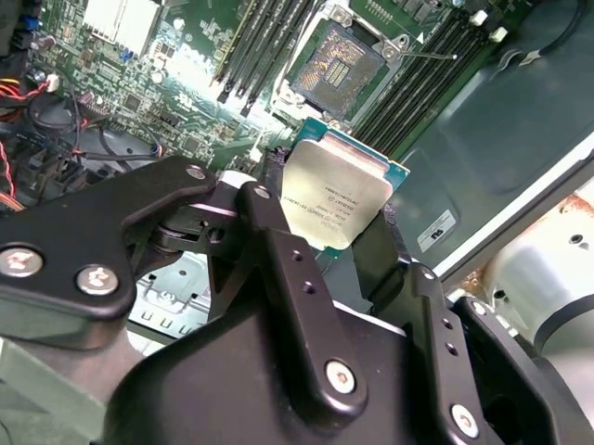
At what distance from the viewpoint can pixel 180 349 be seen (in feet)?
0.198

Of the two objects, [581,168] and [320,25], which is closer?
[581,168]

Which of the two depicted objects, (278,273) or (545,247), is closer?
(278,273)

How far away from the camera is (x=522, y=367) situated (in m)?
0.095

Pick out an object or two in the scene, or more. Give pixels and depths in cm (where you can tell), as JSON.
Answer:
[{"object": "thin wire lever", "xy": [429, 55]}, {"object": "cpu", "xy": [334, 190], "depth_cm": 14.8}]

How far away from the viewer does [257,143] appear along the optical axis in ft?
1.079

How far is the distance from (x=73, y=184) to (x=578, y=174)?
320 millimetres

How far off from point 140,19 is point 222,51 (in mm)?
61

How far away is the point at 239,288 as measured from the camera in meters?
0.095

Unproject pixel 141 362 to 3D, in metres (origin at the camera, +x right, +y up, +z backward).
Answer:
(-0.026, -0.024, -0.060)

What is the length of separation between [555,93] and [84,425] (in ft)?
0.851

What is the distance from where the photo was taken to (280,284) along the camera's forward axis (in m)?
0.076

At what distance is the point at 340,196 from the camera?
0.149 meters

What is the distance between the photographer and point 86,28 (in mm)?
278

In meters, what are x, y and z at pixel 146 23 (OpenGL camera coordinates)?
(-0.111, 0.146, -0.269)

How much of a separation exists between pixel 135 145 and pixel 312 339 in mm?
325

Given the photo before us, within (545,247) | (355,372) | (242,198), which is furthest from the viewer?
(545,247)

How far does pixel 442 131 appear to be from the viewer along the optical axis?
29.7 cm
